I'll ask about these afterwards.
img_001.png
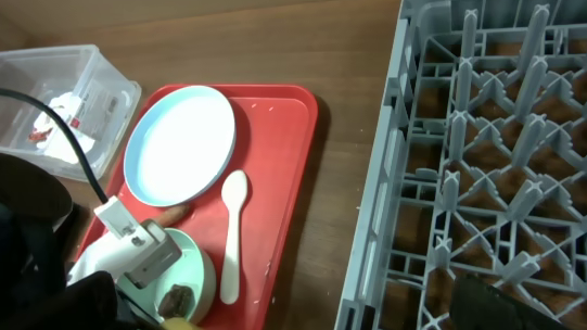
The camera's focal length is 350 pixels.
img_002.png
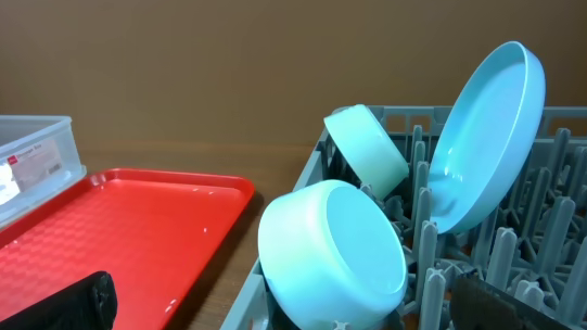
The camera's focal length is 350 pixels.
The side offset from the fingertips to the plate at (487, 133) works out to 207 millimeters right.
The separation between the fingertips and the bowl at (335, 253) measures 121 millimeters.
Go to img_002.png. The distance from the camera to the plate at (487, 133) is 357 millimeters.
